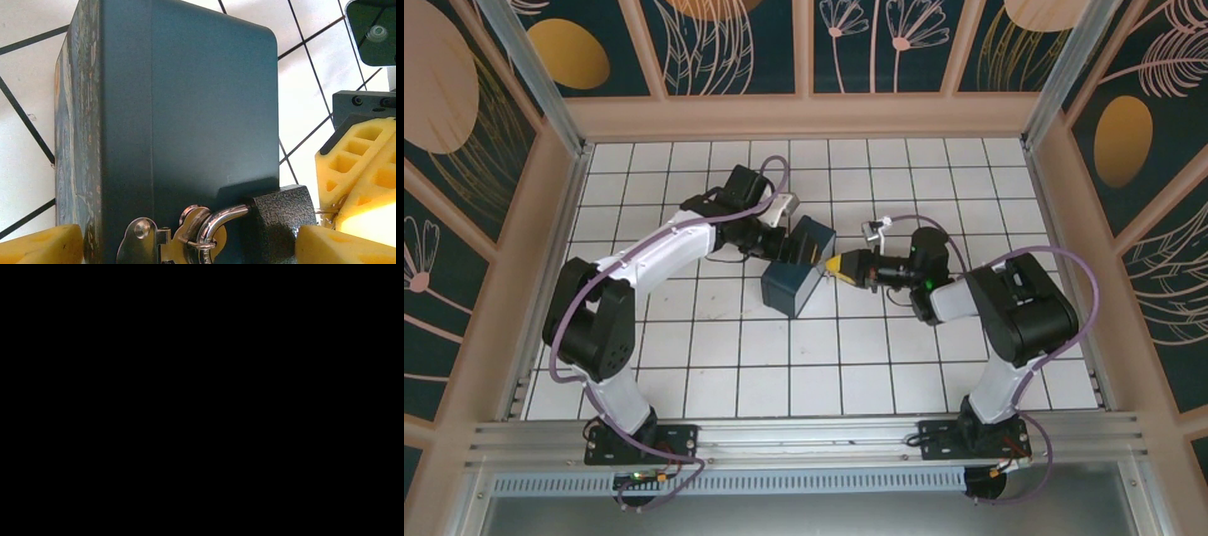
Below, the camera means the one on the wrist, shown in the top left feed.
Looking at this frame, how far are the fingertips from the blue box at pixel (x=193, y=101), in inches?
1.9 inches
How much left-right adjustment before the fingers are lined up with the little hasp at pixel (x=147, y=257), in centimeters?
left by 1.3 centimeters
